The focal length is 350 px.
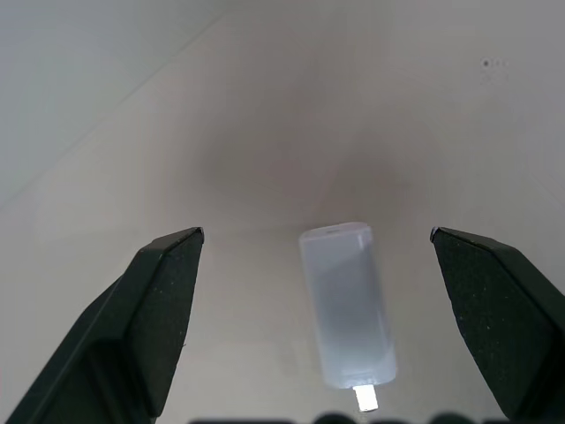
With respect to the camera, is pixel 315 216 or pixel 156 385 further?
pixel 315 216

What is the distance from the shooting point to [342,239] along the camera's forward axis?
10.5 centimetres

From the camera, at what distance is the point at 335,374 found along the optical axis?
0.337ft

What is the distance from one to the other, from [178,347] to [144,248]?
0.025m

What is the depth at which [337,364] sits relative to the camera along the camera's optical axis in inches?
4.03

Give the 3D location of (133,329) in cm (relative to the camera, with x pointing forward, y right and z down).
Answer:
(6.1, -2.6, 2.1)

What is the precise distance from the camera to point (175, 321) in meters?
0.079

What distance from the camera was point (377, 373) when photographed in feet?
0.329

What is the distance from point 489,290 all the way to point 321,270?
0.146 feet

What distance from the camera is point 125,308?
6.2 cm

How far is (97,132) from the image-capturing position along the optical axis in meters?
0.136

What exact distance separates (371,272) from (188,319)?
0.053 metres

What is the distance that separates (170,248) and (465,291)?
7.2 centimetres

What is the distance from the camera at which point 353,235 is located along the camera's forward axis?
0.104 m

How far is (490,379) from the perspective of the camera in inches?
3.00

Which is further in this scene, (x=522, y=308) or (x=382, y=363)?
(x=382, y=363)

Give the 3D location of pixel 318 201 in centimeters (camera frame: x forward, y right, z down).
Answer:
(12.1, 1.2, -0.4)

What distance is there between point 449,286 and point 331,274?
3.3cm

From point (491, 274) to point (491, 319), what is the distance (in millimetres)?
10

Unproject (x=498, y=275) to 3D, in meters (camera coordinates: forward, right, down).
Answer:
(0.072, 0.045, 0.013)

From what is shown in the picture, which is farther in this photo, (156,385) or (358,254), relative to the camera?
(358,254)
